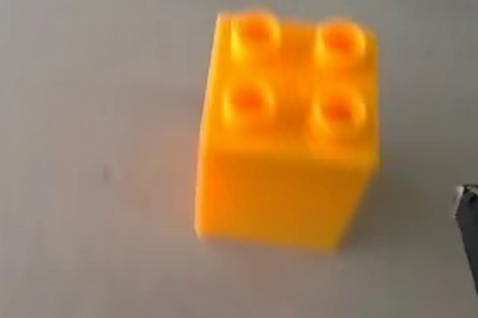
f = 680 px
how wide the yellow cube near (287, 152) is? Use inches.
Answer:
1.2 in.
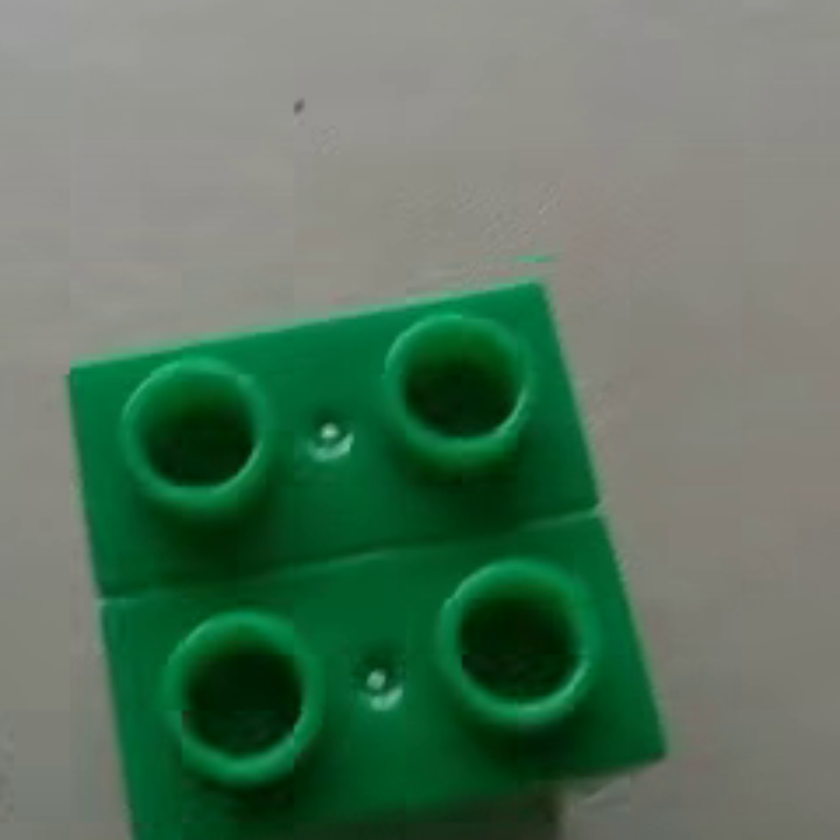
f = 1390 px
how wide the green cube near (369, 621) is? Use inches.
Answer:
1.3 in.
